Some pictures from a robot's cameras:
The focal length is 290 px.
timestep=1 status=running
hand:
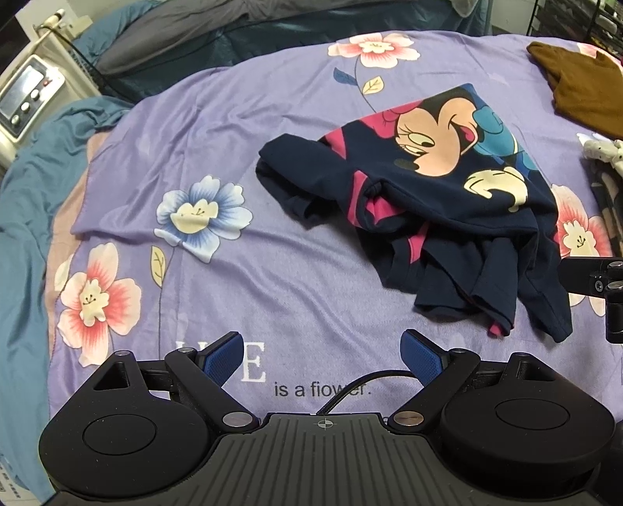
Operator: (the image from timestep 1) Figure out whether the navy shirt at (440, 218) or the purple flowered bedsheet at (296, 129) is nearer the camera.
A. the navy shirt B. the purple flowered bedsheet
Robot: A. the navy shirt
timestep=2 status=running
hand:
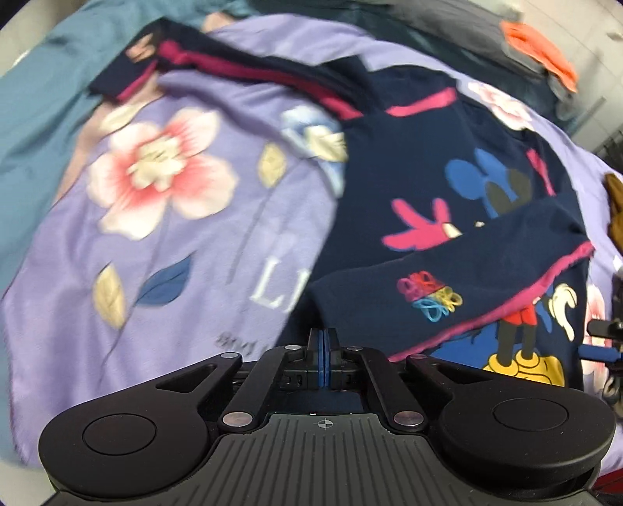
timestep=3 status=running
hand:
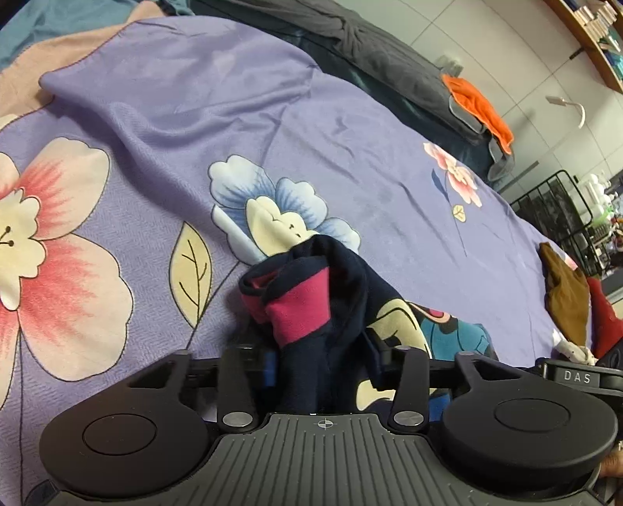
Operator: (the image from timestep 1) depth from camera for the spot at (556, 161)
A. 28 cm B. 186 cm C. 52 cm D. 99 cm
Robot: A. 28 cm
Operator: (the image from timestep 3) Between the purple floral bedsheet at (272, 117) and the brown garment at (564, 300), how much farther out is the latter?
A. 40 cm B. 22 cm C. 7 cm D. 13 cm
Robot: B. 22 cm
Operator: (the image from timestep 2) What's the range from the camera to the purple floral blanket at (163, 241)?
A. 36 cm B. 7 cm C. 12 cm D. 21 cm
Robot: D. 21 cm
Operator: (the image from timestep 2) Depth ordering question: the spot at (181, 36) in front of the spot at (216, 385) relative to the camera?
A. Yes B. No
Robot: B. No
